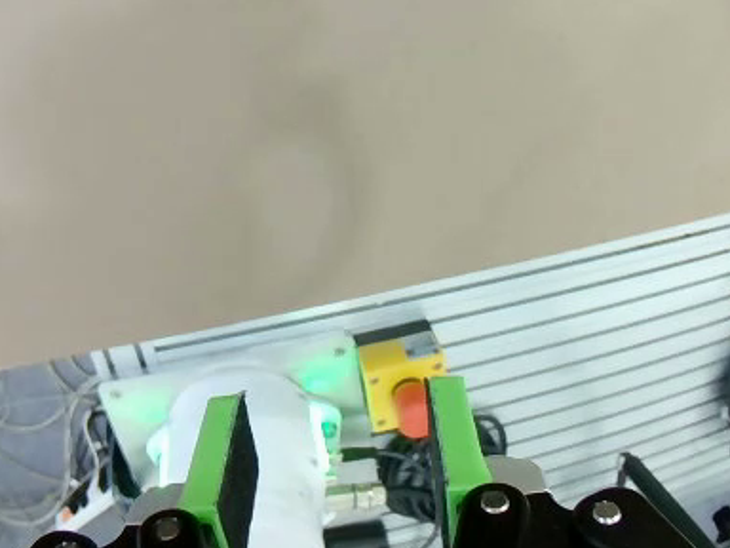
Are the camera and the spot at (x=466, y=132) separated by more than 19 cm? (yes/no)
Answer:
yes
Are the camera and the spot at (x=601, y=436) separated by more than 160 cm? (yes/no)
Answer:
no
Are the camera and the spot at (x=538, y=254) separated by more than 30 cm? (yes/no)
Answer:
yes
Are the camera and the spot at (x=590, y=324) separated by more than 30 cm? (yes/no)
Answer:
yes
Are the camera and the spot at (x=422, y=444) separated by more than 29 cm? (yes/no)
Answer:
yes
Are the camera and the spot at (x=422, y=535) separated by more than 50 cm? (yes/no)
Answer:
yes
